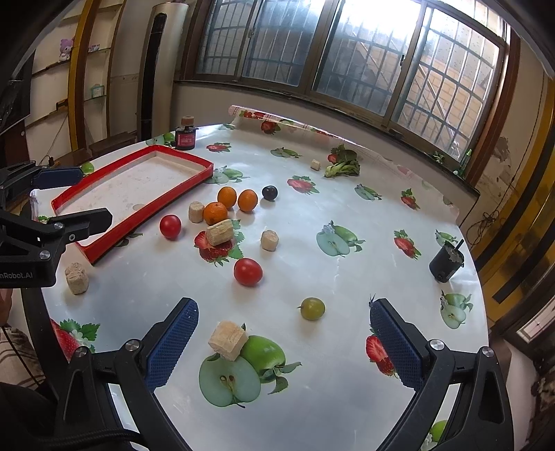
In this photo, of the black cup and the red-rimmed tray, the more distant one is the red-rimmed tray.
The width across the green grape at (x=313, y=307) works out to 2.8 centimeters.
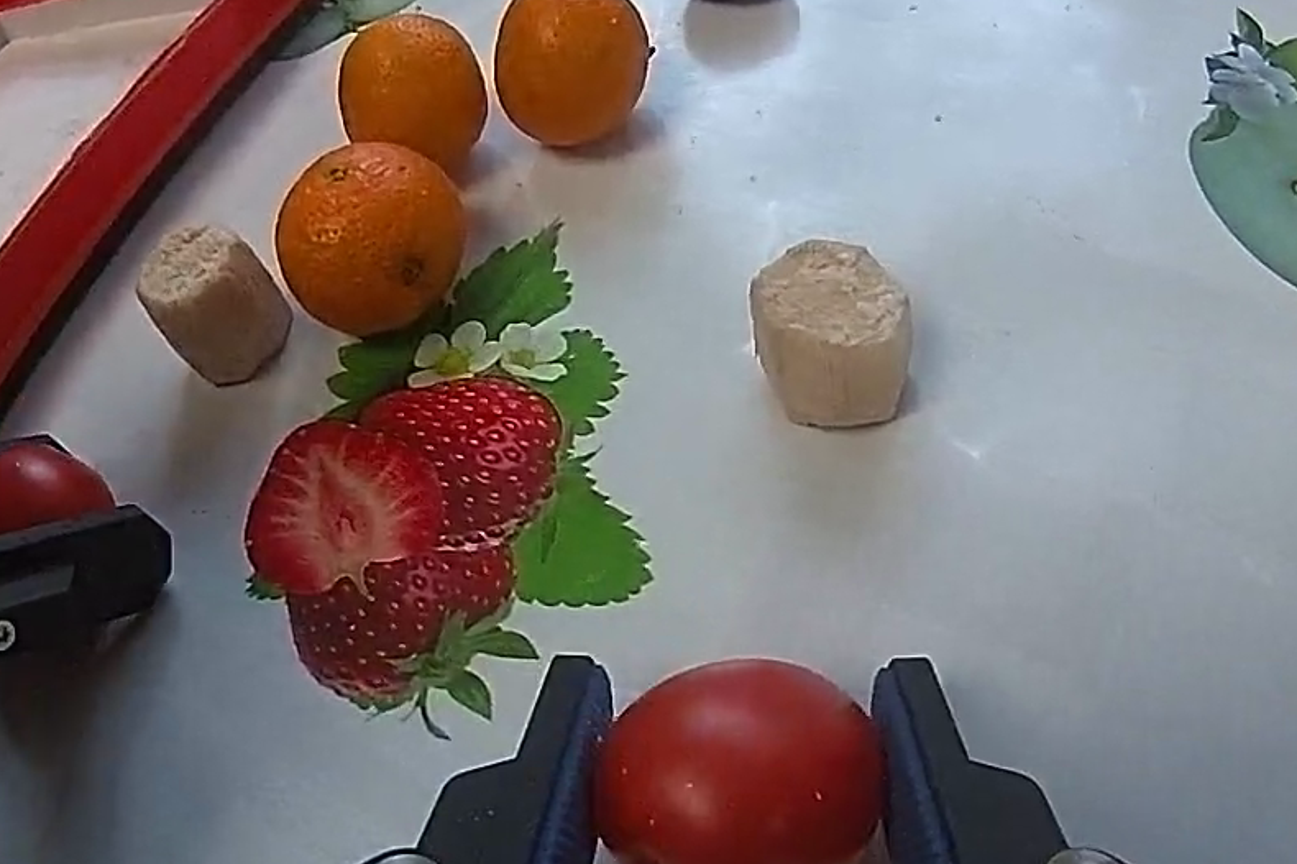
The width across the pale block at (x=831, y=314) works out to 2.3 centimeters.
